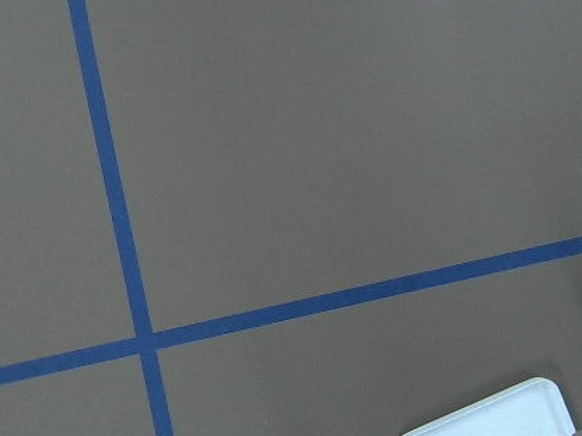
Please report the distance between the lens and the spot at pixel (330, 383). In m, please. I'd say 0.390 metres.
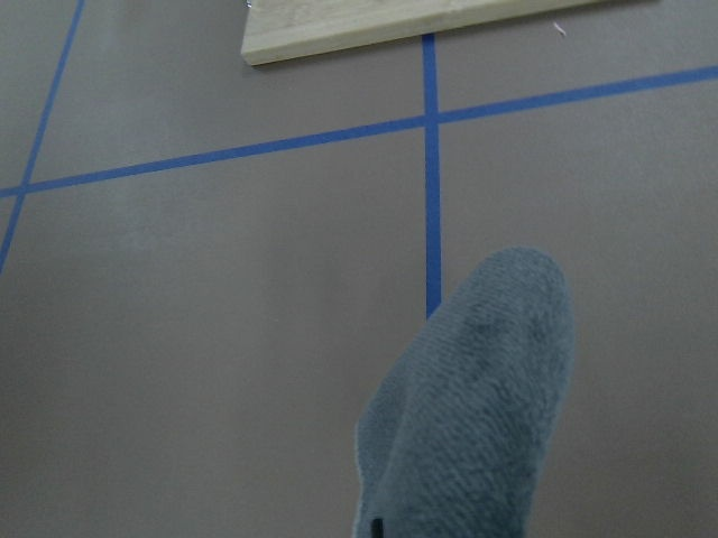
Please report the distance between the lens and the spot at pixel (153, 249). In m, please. I'd say 0.423 metres.
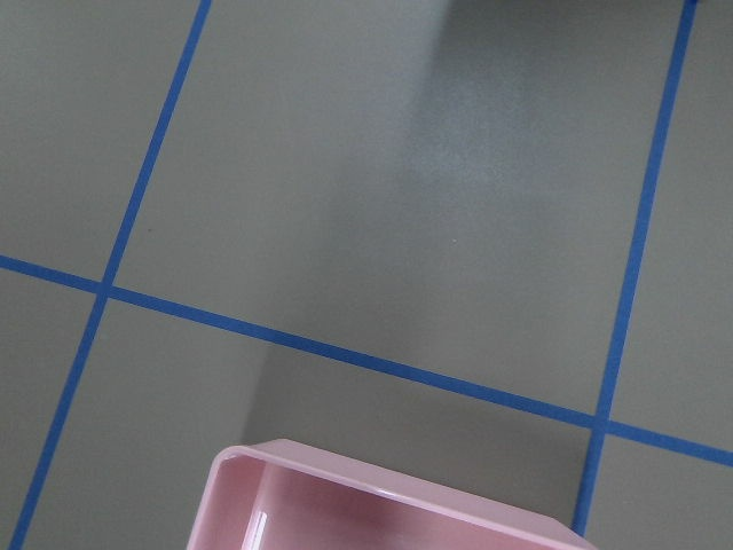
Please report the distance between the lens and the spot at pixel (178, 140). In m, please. I'd say 0.451 metres.
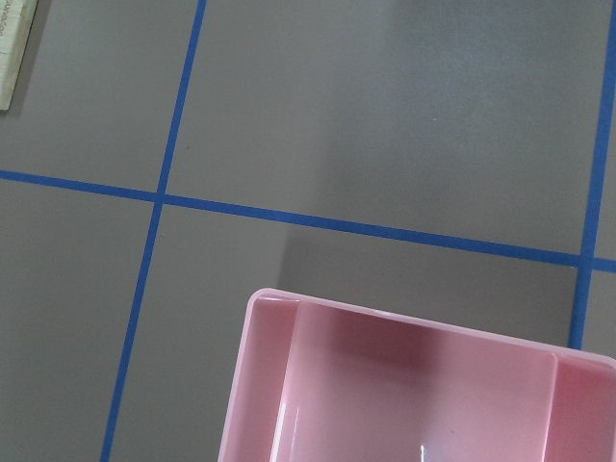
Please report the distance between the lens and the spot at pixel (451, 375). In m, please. I'd say 0.377 metres.
